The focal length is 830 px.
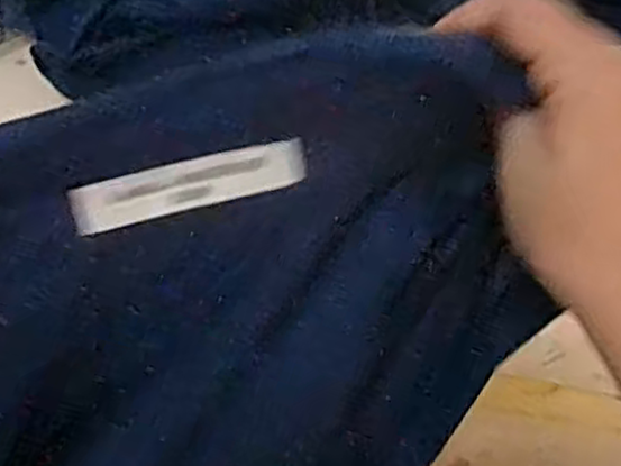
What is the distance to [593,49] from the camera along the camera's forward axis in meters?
0.242

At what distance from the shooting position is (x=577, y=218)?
250mm

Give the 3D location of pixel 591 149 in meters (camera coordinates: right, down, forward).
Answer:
(0.083, -0.025, 0.244)

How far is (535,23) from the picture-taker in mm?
253

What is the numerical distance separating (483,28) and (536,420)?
284 millimetres

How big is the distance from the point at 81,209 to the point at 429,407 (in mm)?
164

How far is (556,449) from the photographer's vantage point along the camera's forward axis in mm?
466

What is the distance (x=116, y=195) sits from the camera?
25.7 cm

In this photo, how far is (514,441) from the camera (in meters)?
0.467

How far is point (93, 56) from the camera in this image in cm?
63.1

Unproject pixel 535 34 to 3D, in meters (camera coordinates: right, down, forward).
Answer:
(0.069, -0.060, 0.252)

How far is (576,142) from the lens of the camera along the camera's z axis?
0.246 metres

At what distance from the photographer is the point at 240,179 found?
10.55 inches

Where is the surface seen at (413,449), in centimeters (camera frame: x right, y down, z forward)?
(4.3, 9.1, 34.3)
